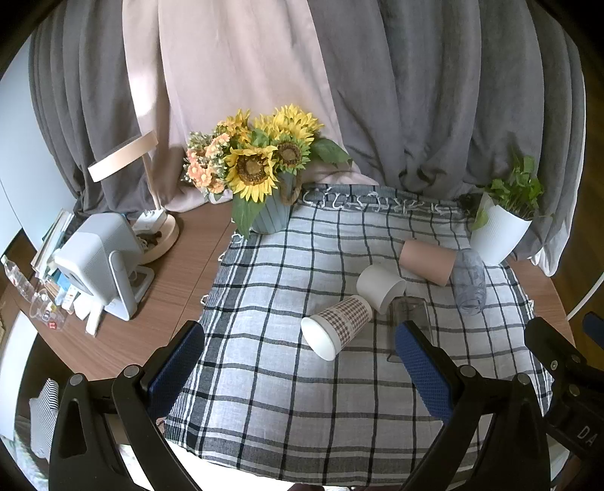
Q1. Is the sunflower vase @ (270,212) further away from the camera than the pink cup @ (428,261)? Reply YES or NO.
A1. YES.

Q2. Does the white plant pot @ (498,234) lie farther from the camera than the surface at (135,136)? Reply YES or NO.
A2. NO.

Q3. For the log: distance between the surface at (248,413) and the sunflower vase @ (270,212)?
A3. They're about 15.1 in apart.

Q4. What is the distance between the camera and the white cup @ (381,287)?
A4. It's 13.5 in away.

